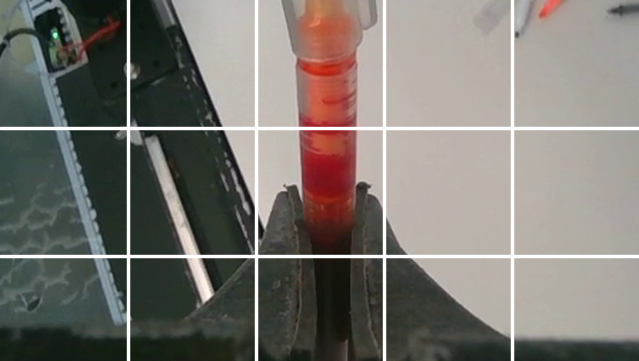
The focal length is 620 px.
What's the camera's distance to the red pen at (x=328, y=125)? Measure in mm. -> roughly 102 millimeters
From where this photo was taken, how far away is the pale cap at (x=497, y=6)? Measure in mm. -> roughly 469 millimeters
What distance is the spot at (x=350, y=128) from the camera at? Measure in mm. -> roughly 104 millimeters
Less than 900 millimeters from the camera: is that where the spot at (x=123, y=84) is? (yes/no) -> yes
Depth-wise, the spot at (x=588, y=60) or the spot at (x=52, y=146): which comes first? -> the spot at (x=588, y=60)
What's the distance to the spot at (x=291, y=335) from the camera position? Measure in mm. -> roughly 72 millimeters
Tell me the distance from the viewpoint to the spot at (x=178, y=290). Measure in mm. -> roughly 473 millimeters
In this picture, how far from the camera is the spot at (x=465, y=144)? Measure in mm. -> roughly 452 millimeters
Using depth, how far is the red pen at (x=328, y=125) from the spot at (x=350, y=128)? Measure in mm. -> roughly 4 millimeters
